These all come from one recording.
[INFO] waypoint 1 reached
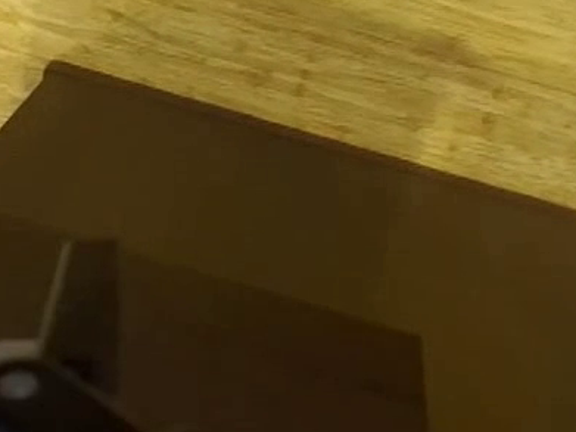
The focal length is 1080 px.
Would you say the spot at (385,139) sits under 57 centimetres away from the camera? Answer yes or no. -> No.
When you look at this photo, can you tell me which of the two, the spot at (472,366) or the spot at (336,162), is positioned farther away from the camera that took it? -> Looks like the spot at (336,162).
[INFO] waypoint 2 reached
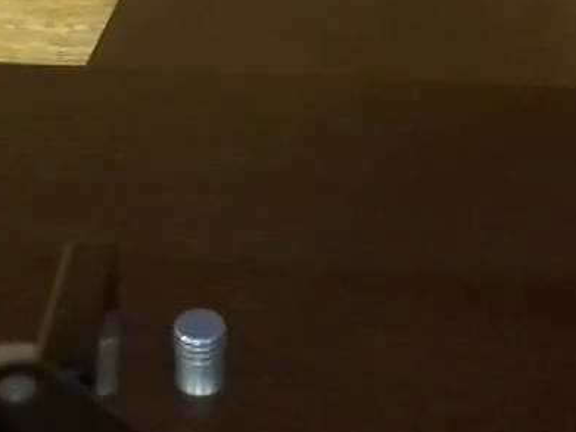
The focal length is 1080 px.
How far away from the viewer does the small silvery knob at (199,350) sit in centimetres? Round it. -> That's 24 centimetres.
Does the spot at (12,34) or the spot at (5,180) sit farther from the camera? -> The spot at (12,34) is the more distant one.
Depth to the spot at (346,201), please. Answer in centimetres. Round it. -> 32 centimetres from the camera.
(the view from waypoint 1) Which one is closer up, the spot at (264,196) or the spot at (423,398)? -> Pretty sure it's the spot at (423,398).
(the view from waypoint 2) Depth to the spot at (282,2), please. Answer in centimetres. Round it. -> Its depth is about 100 centimetres.
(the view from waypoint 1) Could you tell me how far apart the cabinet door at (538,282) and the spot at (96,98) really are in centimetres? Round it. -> About 51 centimetres.
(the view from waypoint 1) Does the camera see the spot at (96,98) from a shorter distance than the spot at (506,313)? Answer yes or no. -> No.
